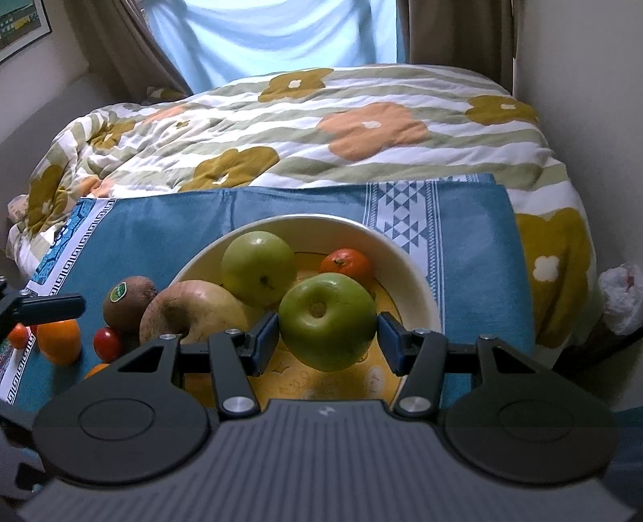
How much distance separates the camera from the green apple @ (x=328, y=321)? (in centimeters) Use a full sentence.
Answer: Along the camera's viewing axis, the green apple @ (x=328, y=321) is 12.8 centimeters out.
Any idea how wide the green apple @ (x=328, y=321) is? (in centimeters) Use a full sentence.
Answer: Measured across, the green apple @ (x=328, y=321) comes to 4.7 centimeters.
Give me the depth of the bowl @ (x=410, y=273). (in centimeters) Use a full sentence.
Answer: Along the camera's viewing axis, the bowl @ (x=410, y=273) is 19.0 centimeters out.
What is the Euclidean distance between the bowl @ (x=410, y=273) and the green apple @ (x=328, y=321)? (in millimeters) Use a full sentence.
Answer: The 3D distance between the bowl @ (x=410, y=273) and the green apple @ (x=328, y=321) comes to 84 millimeters.
